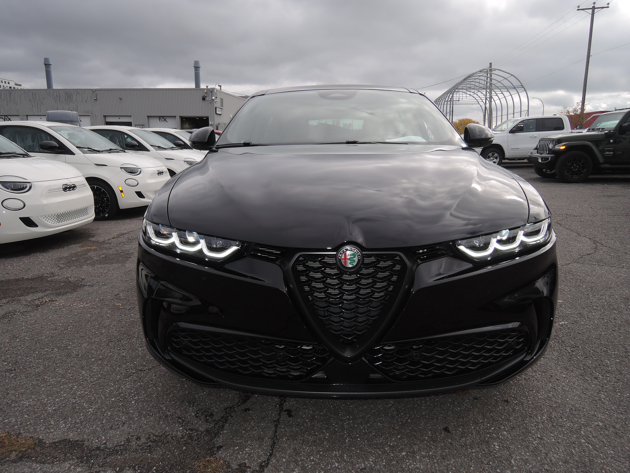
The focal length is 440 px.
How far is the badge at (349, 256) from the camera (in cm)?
136.3
